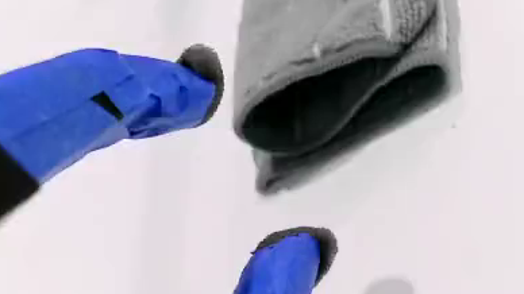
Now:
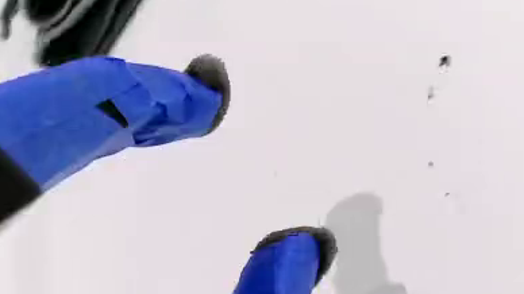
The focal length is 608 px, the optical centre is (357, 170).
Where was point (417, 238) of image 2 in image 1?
out of view
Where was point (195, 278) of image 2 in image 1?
[344, 194]
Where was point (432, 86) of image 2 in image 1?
out of view
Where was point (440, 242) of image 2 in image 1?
out of view
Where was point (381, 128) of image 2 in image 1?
out of view
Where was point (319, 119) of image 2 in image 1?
[517, 86]
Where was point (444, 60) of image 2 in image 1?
out of view
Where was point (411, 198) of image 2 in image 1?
out of view
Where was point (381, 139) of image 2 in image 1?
out of view
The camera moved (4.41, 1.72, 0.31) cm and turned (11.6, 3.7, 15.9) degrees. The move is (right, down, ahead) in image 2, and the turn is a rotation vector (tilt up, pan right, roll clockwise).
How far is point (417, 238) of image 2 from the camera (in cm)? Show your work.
Match in image 1: out of view, so can't triangulate
Estimated depth: about 14.7 cm
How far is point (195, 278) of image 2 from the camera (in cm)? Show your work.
Match in image 1: (344, 194)
Lens distortion: small
Corrected for the turn = (344, 194) rotated by (-11.6, -3.7, -15.9) degrees = (329, 327)
Shift in x = 329 - 195 = 134 px
Pixels from centre = 329 - 357 = -28 px
Depth = (focal length * move right - pixels from centre * move ahead) / shift = (608 * 4.41 - (-28) * 0.31) / 134 = (2681.28 - (-8.68)) / 134 = 2689.96 / 134 = 20.1 cm
